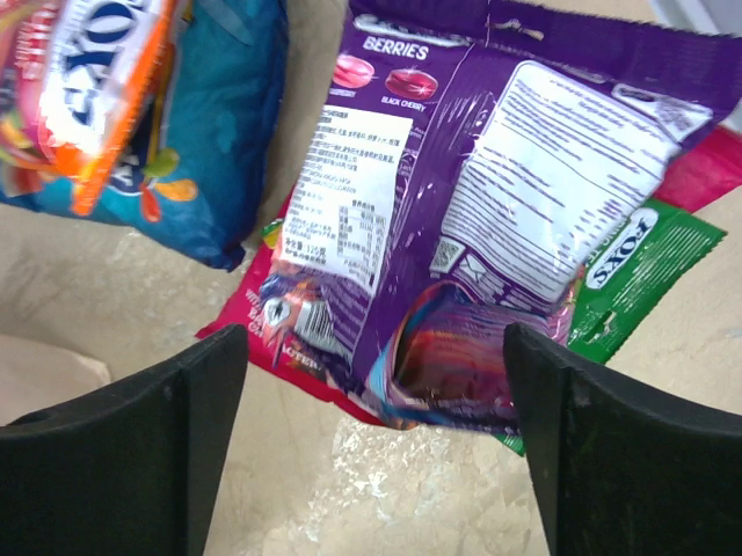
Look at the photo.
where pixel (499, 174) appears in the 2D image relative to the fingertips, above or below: above
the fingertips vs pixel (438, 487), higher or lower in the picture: higher
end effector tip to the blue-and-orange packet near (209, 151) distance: 14.1 cm
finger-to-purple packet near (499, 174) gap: 6.3 cm
